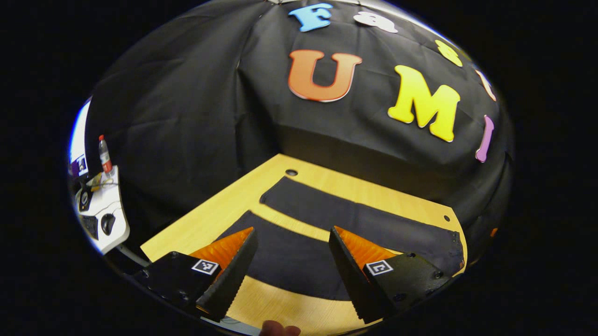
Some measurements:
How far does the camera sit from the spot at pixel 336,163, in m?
about 0.666m
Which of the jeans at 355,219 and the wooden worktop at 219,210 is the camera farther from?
the jeans
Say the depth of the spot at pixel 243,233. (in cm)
about 12.5cm
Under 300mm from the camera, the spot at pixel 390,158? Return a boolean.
false
